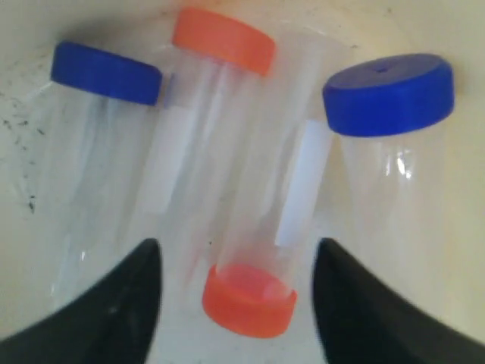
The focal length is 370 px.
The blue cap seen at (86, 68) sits 76 mm from the gripper's fingertips.
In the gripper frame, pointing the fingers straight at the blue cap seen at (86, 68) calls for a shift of 45 mm to the left and 60 mm up.
